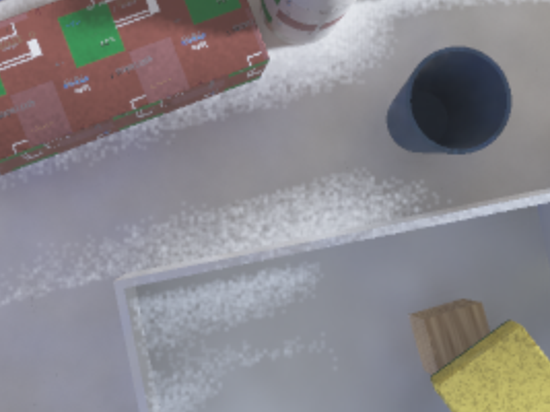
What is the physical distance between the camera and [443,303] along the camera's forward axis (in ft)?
2.136

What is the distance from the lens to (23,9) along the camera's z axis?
2.069 ft

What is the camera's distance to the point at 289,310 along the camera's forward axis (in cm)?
63.9

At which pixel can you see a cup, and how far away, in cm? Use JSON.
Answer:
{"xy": [452, 104], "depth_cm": 64.3}

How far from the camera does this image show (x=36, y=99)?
0.559 meters
